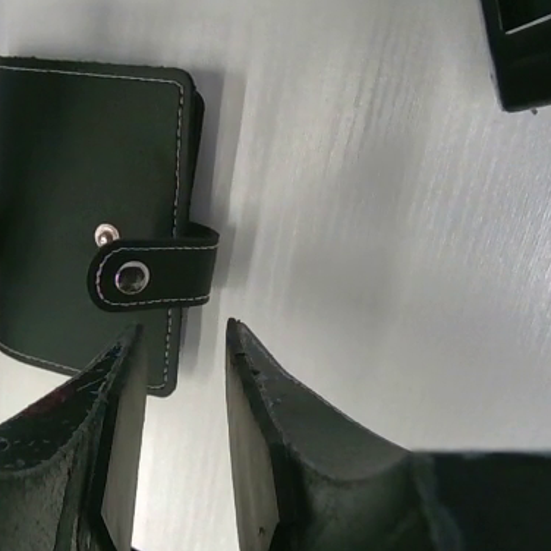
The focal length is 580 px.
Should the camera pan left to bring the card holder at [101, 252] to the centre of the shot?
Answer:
yes
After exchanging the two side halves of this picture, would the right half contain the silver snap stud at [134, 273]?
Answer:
yes
